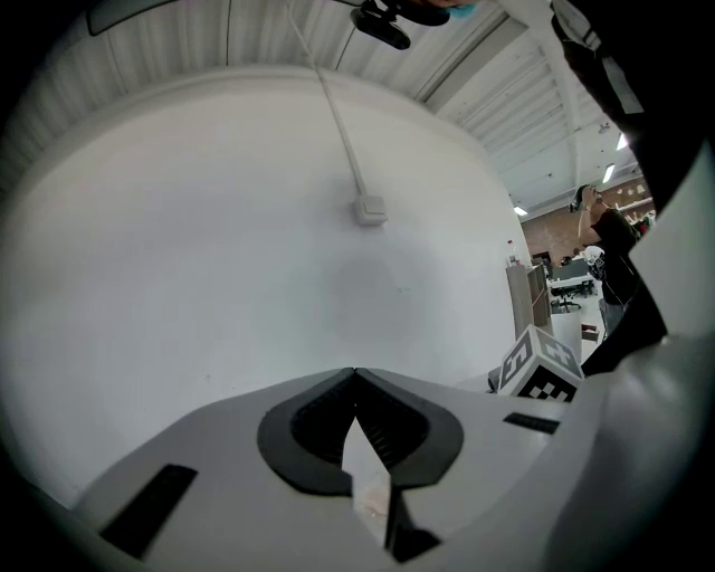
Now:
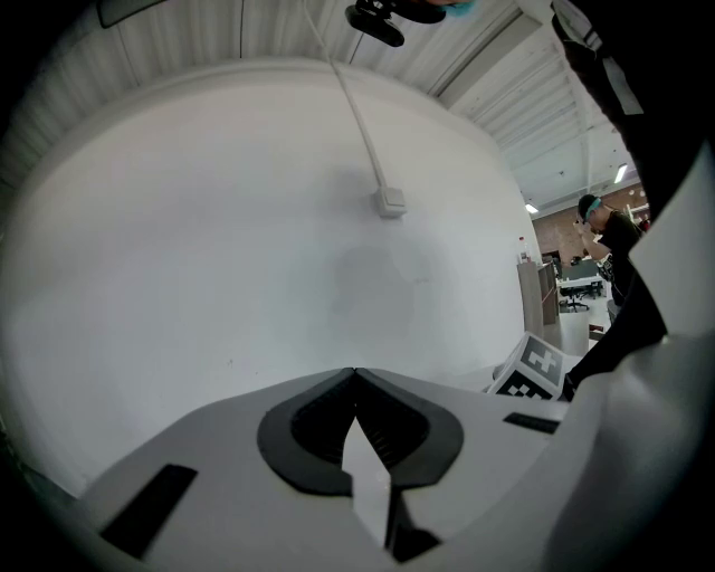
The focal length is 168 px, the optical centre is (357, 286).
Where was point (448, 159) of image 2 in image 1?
[435, 164]
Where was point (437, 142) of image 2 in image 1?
[423, 147]
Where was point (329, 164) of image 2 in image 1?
[310, 173]
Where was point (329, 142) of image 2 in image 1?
[310, 150]
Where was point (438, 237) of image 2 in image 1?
[424, 244]
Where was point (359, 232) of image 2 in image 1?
[340, 242]
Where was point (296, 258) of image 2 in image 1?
[275, 270]
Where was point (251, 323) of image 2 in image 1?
[231, 337]
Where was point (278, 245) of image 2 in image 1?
[257, 257]
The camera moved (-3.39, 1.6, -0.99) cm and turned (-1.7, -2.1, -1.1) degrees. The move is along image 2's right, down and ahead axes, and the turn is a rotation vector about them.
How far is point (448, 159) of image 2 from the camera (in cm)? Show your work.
Match in image 1: (435, 164)
Lens distortion: too large to triangulate
Depth ≈ 71.9 cm
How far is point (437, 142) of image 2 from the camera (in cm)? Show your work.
Match in image 1: (423, 147)
Lens distortion: too large to triangulate
Depth ≈ 71.3 cm
